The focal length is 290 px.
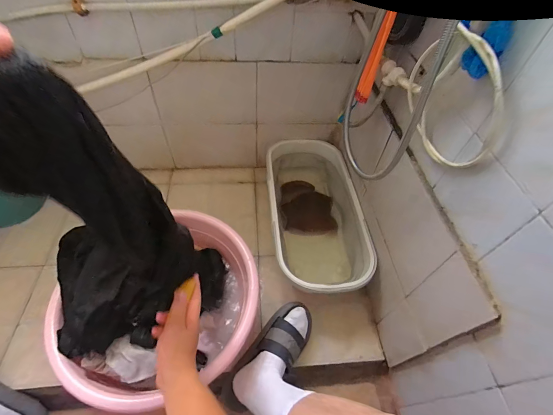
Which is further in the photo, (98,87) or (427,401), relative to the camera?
(98,87)

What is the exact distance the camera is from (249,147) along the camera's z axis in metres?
1.00

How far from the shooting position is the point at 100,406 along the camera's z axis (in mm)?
526

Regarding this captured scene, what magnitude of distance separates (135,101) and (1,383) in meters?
0.73

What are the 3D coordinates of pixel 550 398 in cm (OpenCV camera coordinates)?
(32.5, 22.6, 34.3)

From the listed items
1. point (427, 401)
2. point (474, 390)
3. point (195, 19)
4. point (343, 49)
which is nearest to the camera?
point (474, 390)

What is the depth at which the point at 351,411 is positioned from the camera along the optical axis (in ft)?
1.44

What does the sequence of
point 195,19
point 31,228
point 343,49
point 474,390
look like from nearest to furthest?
point 474,390, point 195,19, point 343,49, point 31,228

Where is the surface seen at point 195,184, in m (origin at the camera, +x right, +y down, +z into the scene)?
(-0.281, -0.081, 1.008)

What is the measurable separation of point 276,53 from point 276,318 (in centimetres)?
67.8

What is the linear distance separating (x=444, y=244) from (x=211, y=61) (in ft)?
2.31

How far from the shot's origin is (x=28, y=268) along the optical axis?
0.79 m

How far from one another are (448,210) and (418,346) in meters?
0.28

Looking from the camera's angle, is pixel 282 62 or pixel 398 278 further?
pixel 282 62

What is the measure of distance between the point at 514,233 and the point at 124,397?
69.6cm

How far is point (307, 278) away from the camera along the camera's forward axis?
0.86 m

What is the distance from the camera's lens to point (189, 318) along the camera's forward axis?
427 millimetres

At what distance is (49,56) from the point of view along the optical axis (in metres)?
0.73

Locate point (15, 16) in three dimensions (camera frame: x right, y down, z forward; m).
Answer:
(-0.586, -0.429, 0.652)

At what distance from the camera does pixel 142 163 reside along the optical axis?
3.221 feet

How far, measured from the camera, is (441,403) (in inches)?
20.80

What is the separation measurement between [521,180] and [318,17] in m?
0.60

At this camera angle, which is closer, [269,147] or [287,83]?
[287,83]
